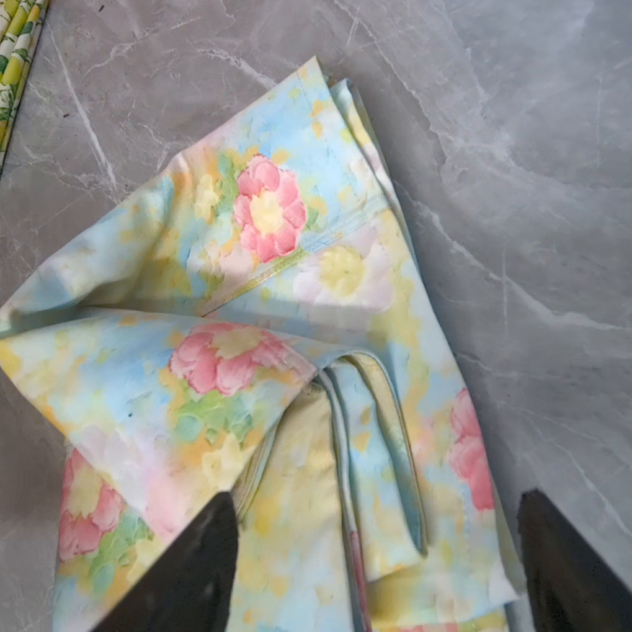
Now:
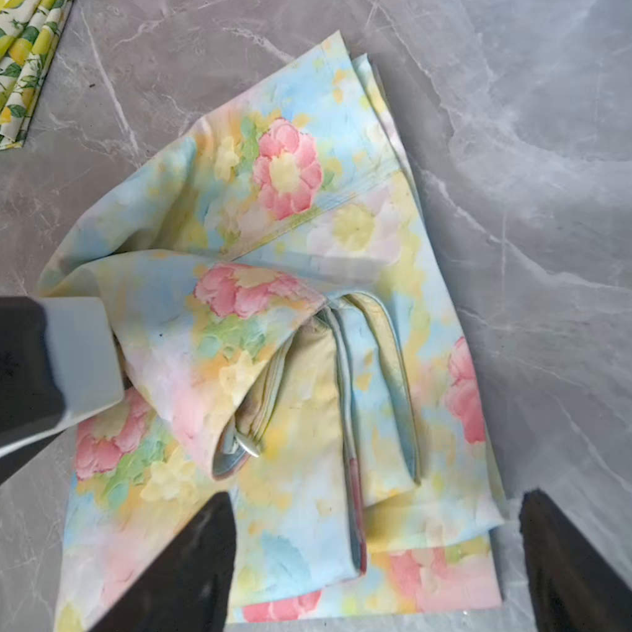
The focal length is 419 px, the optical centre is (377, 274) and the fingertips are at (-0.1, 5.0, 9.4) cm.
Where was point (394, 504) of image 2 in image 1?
[401, 576]
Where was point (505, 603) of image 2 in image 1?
out of view
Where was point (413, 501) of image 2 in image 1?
[421, 572]
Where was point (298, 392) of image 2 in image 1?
[290, 457]
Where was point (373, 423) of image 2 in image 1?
[374, 488]
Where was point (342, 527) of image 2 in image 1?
[345, 618]
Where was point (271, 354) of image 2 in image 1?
[261, 437]
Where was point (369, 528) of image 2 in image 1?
[374, 606]
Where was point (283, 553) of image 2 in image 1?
out of view
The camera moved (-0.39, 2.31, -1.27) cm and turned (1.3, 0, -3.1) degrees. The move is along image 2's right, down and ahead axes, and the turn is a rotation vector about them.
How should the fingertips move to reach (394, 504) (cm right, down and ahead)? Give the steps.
Same point in image 1: (401, 576)
Lens distortion: small
With the camera's turn undone = (401, 576) rotated by (-1.3, 0, 3.1) degrees = (385, 592)
Parallax in y = 592 - 504 = 88 px
Pixels from centre = 592 - 274 = 318 px
Depth = (focal length * move down - pixels from centre * move ahead) / parallax = (419 * 2.31 - 318 * (-1.27)) / 88 = (967.89 - (-403.86)) / 88 = 1371.75 / 88 = 15.6 cm
Right of the camera: about 0.6 cm
Down from the camera: about 8.1 cm
Offset = (right, down, depth) - fingertips = (0.6, 8.1, 15.6) - (-0.1, 5.0, 9.4) = (0.7, 3.1, 6.2) cm
Between the fingers? no
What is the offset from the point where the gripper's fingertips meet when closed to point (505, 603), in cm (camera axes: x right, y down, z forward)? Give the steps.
Same point in image 1: out of view, so can't triangulate
Estimated depth: about 15.3 cm
Right of the camera: about 4.7 cm
Down from the camera: about 11.3 cm
Offset = (right, down, depth) - fingertips = (4.7, 11.3, 15.3) - (-0.1, 5.0, 9.4) = (4.8, 6.3, 5.9) cm
Between the fingers? no
